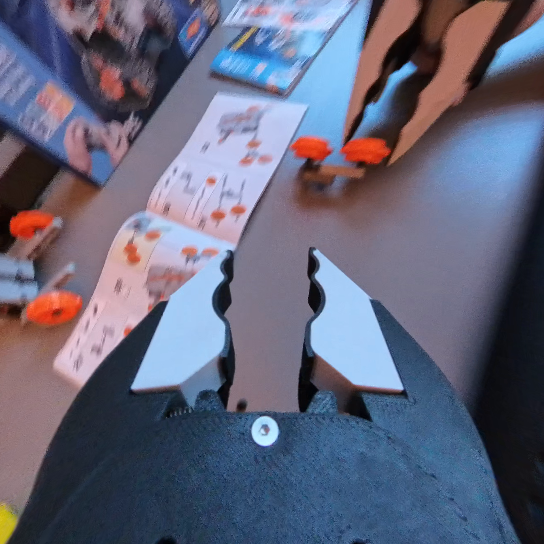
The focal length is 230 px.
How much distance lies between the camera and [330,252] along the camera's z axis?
0.205 m

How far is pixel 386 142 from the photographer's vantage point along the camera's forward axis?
224 mm

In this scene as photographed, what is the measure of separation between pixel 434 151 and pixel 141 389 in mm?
278

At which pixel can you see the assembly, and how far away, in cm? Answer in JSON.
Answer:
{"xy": [332, 172], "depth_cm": 20.2}

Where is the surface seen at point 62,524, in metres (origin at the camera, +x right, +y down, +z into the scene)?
(-0.036, 0.043, 0.039)

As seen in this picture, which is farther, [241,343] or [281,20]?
[281,20]

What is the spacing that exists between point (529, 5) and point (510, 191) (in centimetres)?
11.4

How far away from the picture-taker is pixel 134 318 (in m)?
0.223

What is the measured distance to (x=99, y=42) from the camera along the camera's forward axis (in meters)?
0.230

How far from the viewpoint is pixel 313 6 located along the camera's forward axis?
0.299m

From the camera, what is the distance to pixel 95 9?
0.714ft

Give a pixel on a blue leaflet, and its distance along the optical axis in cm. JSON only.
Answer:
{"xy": [265, 59], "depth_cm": 28.7}

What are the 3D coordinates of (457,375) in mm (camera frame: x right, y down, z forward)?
(131, 73, 161)

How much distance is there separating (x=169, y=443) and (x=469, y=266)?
8.78 inches

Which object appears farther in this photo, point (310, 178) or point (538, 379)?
point (310, 178)

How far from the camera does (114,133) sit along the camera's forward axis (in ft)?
0.900

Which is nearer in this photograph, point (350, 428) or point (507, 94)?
point (350, 428)

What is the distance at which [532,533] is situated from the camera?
119 mm

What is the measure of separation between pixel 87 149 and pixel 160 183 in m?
0.090
